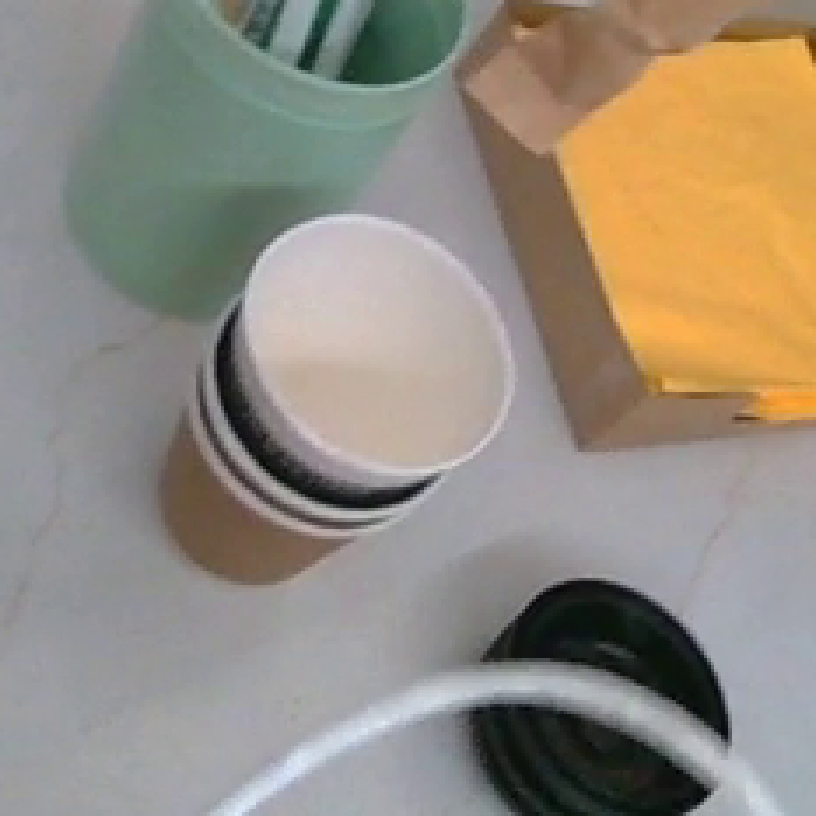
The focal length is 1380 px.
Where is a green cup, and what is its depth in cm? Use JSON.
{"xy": [218, 148], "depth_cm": 45.8}
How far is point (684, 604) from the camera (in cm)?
58.0
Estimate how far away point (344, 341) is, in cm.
42.5
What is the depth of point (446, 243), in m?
0.626
